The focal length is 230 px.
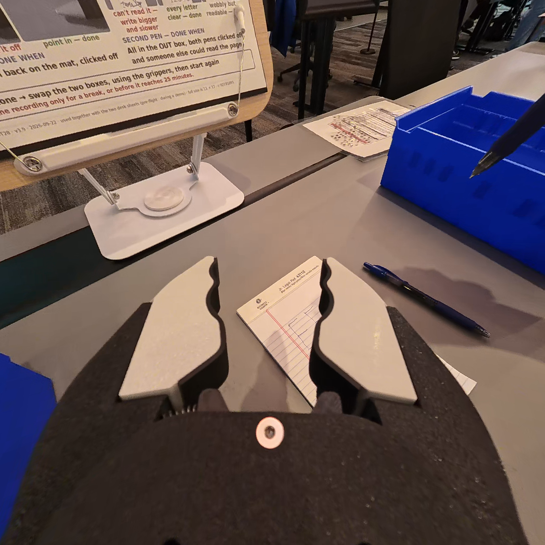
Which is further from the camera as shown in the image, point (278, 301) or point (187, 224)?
point (187, 224)

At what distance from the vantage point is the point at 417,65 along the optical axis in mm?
941

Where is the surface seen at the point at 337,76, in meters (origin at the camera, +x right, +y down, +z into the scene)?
(0.872, -2.639, 3.074)

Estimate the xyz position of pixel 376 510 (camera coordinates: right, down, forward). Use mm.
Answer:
(18, 41, 40)

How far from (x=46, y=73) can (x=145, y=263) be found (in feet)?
0.626

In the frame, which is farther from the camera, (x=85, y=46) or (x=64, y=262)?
(x=64, y=262)

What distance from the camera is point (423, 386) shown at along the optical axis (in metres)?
0.063

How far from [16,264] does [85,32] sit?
11.53 inches

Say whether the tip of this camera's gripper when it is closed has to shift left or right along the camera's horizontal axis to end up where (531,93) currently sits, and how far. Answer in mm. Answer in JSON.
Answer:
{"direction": "right", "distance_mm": 805}

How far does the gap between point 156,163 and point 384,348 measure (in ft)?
7.273

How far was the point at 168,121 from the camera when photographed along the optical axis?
236mm

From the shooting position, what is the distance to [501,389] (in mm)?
208

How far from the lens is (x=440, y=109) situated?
1.220 ft

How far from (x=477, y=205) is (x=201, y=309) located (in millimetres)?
374

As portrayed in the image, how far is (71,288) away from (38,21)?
247 mm

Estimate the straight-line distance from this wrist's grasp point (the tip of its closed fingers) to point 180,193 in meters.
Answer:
0.304

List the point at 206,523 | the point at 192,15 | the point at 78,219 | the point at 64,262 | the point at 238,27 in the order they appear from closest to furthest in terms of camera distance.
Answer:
the point at 206,523, the point at 192,15, the point at 238,27, the point at 64,262, the point at 78,219

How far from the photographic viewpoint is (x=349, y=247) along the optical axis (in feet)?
1.032

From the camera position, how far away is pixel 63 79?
0.190 meters

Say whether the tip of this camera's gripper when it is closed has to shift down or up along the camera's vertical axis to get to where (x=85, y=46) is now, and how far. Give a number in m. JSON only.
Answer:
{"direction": "up", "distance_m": 0.179}

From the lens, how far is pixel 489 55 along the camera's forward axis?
11.314 feet

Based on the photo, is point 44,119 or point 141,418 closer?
point 141,418

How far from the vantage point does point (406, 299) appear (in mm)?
265

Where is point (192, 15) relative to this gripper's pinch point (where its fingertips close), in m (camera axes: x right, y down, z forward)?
(-0.075, -0.236, 0.073)

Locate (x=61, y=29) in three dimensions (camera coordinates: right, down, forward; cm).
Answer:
(-16.6, -19.1, 18.0)

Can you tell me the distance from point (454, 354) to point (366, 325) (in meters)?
0.216

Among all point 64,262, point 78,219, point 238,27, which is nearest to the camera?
point 238,27
